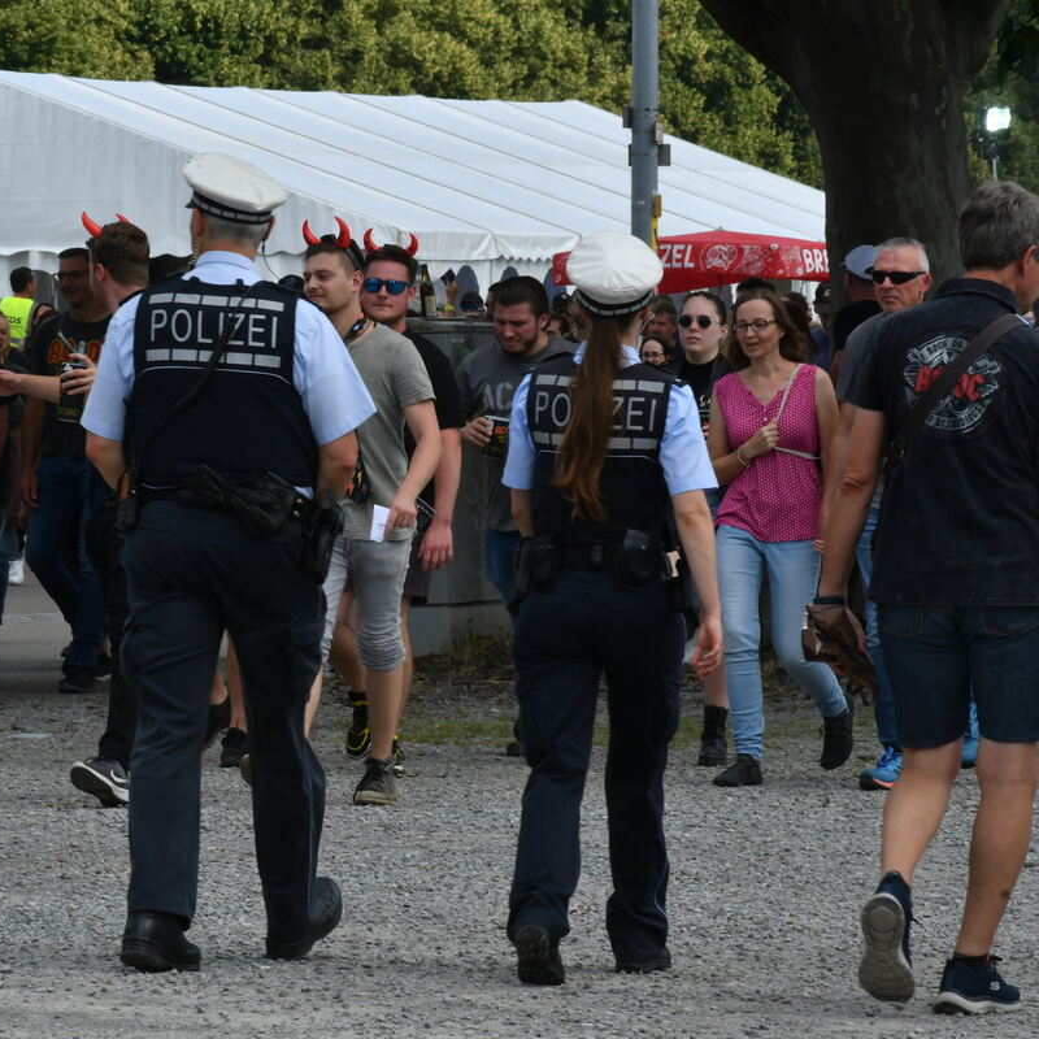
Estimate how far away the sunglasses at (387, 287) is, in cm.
3460.0
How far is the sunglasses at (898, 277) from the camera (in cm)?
3355.0
